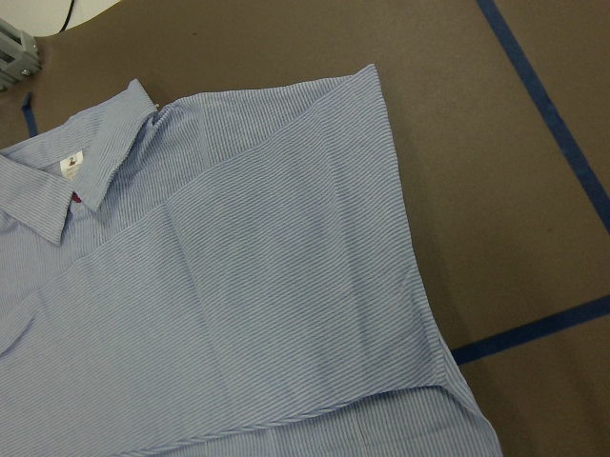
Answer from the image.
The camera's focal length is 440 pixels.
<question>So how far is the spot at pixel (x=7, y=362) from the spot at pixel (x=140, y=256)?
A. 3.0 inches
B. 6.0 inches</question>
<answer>B.</answer>
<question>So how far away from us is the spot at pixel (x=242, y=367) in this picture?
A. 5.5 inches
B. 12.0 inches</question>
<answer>B.</answer>
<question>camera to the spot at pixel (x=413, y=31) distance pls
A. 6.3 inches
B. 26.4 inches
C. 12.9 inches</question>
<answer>C.</answer>
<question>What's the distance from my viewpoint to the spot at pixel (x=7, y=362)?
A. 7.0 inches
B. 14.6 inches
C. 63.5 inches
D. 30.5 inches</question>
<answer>B.</answer>
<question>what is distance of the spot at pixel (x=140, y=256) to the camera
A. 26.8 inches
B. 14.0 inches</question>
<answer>B.</answer>
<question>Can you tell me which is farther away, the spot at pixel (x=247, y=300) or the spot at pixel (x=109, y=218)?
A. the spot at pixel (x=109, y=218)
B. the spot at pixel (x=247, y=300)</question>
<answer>A.</answer>
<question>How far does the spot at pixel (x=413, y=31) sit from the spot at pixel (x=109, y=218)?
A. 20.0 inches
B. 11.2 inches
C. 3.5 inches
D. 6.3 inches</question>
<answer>B.</answer>
